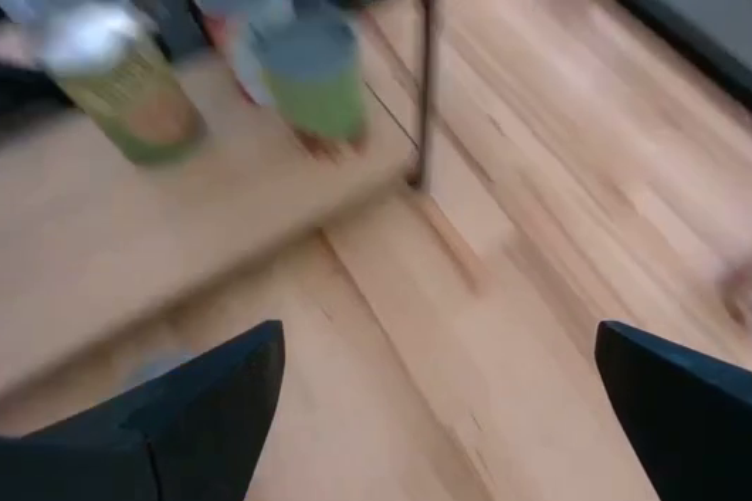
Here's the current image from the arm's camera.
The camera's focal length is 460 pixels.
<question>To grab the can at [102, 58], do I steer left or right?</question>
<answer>Left</answer>
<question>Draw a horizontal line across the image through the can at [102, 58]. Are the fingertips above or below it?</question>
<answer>Below</answer>
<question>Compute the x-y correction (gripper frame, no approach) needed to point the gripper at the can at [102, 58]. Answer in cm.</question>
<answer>Left: 19.0 cm / up: 7.2 cm</answer>
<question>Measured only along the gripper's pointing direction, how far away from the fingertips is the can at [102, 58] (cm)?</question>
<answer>20.0 cm</answer>
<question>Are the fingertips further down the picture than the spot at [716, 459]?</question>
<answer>No</answer>
